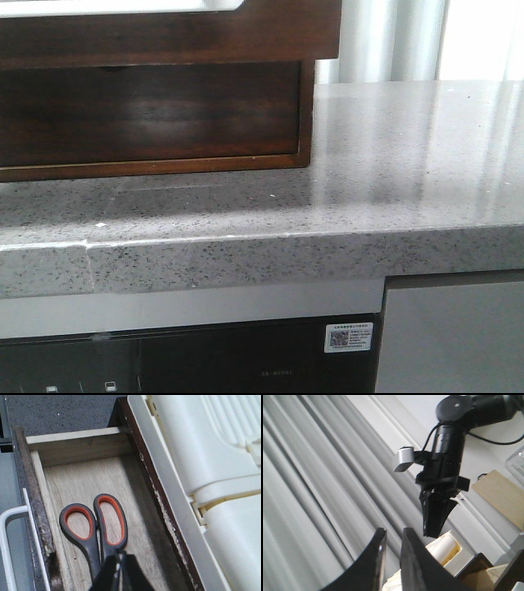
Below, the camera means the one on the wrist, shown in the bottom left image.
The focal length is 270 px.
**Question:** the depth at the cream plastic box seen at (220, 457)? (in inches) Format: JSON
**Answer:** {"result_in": 8.7}

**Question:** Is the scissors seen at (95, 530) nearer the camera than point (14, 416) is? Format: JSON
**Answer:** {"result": true}

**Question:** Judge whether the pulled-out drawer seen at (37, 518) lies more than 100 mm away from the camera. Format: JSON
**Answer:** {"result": true}

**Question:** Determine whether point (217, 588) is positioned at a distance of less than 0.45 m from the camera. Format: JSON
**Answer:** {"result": true}

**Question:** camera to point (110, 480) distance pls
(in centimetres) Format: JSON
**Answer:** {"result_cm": 35.0}

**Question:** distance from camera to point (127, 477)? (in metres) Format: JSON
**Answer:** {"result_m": 0.359}

